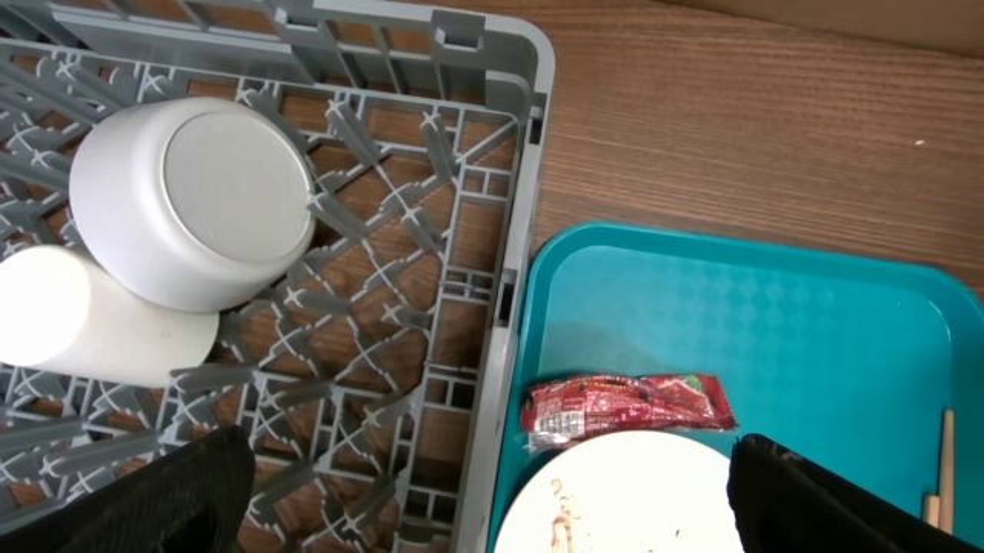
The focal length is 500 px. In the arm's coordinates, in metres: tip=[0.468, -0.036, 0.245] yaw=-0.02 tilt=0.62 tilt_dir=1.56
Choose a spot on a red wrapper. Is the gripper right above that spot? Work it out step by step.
Red wrapper: at (578, 407)
Going straight down, the gripper lands at: (492, 396)
Gap right in the image: about 0.053 m
Gap up in the image: about -0.012 m
Image right, in the arm's axes = (cos(yaw), sin(yaw)) = (cos(-0.02), sin(-0.02)) = (1.000, -0.020)
Image up, in the arm's axes = (-sin(yaw), cos(yaw)) = (0.020, 1.000)
Move = gap right * image right + gap up * image up = 0.053 * (1.000, -0.020) + (-0.012) * (0.020, 1.000) = (0.053, -0.013) m
New position = tip + move = (0.468, -0.036) + (0.053, -0.013) = (0.521, -0.049) m
Distance to move = sqrt(0.053^2 + (-0.013)^2) = 0.055 m
Lined up (within 0.02 m)? 0.055 >= 0.02, so no
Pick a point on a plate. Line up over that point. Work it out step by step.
Plate: at (626, 496)
Going straight down, the gripper lands at: (492, 396)
Gap right in the image: about 0.085 m
Gap up in the image: about -0.068 m
Image right, in the arm's axes = (cos(yaw), sin(yaw)) = (cos(-0.02), sin(-0.02)) = (1.000, -0.020)
Image up, in the arm's axes = (-sin(yaw), cos(yaw)) = (0.020, 1.000)
Move = gap right * image right + gap up * image up = 0.085 * (1.000, -0.020) + (-0.068) * (0.020, 1.000) = (0.084, -0.070) m
New position = tip + move = (0.468, -0.036) + (0.084, -0.070) = (0.552, -0.106) m
Distance to move = sqrt(0.084^2 + (-0.070)^2) = 0.109 m
Already lined up (within 0.02 m)? 0.109 >= 0.02, so no
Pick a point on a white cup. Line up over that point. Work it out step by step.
White cup: at (189, 182)
Going straight down, the gripper lands at: (492, 396)
Gap right in the image: about -0.145 m
Gap up in the image: about 0.099 m
Image right, in the arm's axes = (cos(yaw), sin(yaw)) = (cos(-0.02), sin(-0.02)) = (1.000, -0.020)
Image up, in the arm's axes = (-sin(yaw), cos(yaw)) = (0.020, 1.000)
Move = gap right * image right + gap up * image up = -0.145 * (1.000, -0.020) + 0.099 * (0.020, 1.000) = (-0.143, 0.102) m
New position = tip + move = (0.468, -0.036) + (-0.143, 0.102) = (0.325, 0.066) m
Distance to move = sqrt((-0.143)^2 + 0.102^2) = 0.176 m
Already lined up (within 0.02 m)? 0.176 >= 0.02, so no
